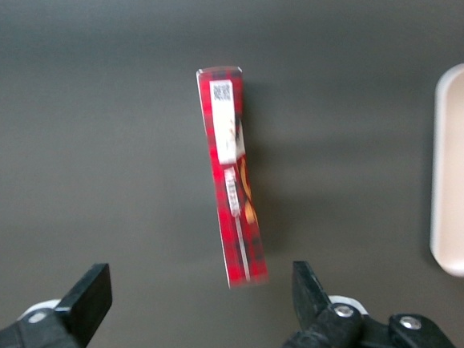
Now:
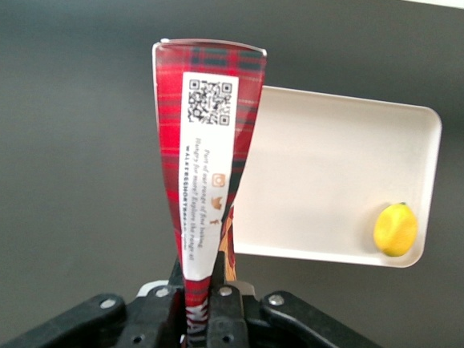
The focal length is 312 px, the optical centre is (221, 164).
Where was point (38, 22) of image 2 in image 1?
[212, 36]
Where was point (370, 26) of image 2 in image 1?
out of view
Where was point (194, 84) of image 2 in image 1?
moved
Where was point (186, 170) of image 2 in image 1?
moved
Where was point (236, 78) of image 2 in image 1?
moved
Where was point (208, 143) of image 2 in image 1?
moved
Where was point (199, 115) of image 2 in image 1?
moved
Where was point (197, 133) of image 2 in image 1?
moved
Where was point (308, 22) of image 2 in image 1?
out of view
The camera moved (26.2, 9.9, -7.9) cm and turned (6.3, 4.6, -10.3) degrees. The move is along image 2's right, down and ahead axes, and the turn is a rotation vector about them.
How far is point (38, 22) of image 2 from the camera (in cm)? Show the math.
Match in image 1: (212, 36)
Lens distortion: small
Corrected for the turn = (212, 36) rotated by (-6.3, -4.6, 10.3) degrees = (207, 72)
Disparity in x = 207 − 38 = 169 px
Pixels from centre = 207 − 221 = -14 px
Depth = (focal length × move right − pixels from centre × move ahead) ÷ disparity = (312 × 26.2 − (-14) × (-7.9)) ÷ 169 = (8174.4 − 110.6) ÷ 169 = 8063.8 ÷ 169 = 47.7 cm
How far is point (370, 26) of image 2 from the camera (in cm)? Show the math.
Match in image 1: out of view, so can't triangulate
Estimated depth ≈ 49.9 cm
